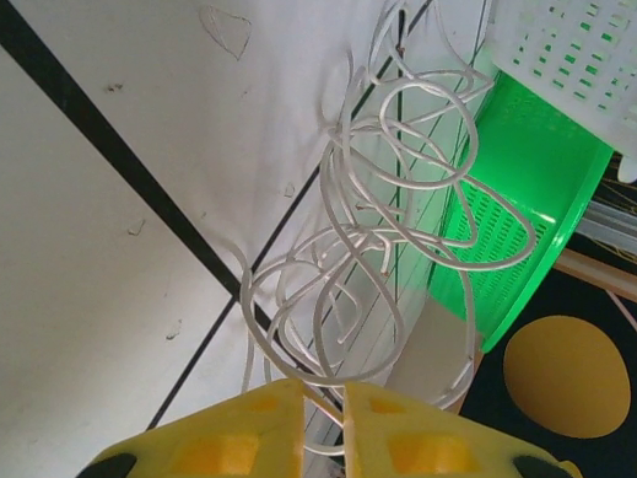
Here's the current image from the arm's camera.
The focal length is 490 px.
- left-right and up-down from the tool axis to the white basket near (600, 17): right: 13 centimetres and up: 6 centimetres
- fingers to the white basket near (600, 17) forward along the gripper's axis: 17 centimetres
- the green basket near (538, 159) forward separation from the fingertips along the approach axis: 28 centimetres
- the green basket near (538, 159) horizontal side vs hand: right
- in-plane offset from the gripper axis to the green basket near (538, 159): right: 17 centimetres and down: 4 centimetres
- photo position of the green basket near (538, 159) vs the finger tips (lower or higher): higher
